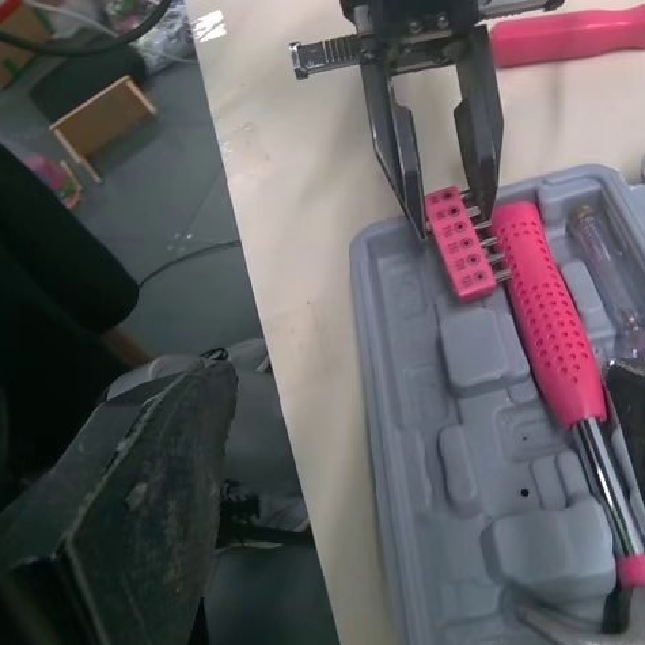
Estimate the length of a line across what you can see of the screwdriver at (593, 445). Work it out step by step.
Real span ≈ 14.9 cm
Opposite edges: (505, 205), (644, 584)
Apparent span = sqrt((644 - 505)^2 + (584 - 205)^2) = 404 px
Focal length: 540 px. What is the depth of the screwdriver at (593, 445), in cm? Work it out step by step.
Distance from the camera = focal length * real span / apparent span = 540 * 14.9 / 404 = 19.9 cm
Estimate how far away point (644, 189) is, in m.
0.22
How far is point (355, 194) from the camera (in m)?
0.30
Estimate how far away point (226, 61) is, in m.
0.42
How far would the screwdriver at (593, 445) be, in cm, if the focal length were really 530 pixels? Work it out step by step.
Distance from the camera = focal length * real span / apparent span = 530 * 14.9 / 404 = 19.5 cm
